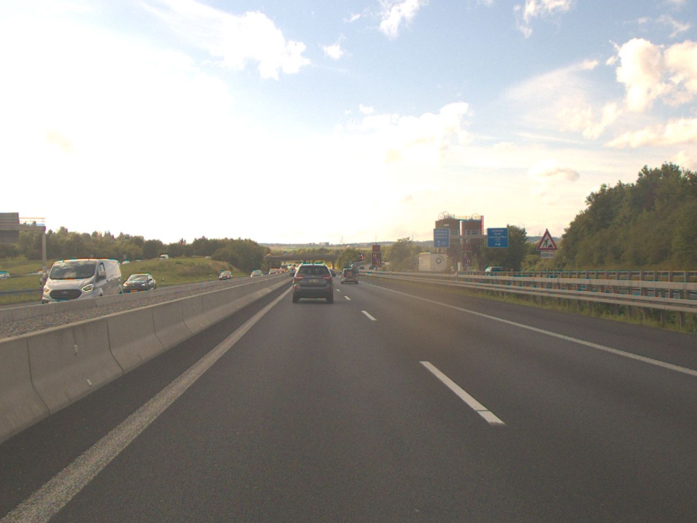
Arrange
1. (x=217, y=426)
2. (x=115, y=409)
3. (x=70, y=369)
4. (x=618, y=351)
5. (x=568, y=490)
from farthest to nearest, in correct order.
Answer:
(x=618, y=351) → (x=70, y=369) → (x=115, y=409) → (x=217, y=426) → (x=568, y=490)

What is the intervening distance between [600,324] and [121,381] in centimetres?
1591

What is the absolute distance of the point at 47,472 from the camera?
6564 millimetres

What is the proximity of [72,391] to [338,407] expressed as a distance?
3.02 m

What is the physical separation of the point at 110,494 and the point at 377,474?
197cm

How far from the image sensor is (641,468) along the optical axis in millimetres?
6755

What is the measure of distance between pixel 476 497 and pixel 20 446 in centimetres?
394

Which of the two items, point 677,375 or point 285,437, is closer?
point 285,437

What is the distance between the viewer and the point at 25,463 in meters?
6.89

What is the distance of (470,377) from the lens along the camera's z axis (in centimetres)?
1263

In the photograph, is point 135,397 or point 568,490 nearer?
point 568,490

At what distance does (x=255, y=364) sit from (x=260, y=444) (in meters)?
6.08

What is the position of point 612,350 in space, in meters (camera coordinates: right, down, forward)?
(4.91, 1.59, 16.47)

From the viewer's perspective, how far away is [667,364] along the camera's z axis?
14.2 meters

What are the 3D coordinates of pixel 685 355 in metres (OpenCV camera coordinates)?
(6.00, 1.60, 15.80)

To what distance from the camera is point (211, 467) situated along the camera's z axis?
6.79m

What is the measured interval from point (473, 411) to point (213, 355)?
7067mm

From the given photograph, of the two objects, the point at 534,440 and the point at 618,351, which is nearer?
the point at 534,440

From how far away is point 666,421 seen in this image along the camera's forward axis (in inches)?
354

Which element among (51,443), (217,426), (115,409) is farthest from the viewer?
(115,409)

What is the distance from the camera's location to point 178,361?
1436 cm

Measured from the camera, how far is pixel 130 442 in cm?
775

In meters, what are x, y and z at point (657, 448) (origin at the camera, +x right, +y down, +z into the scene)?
(2.67, 1.54, 7.65)
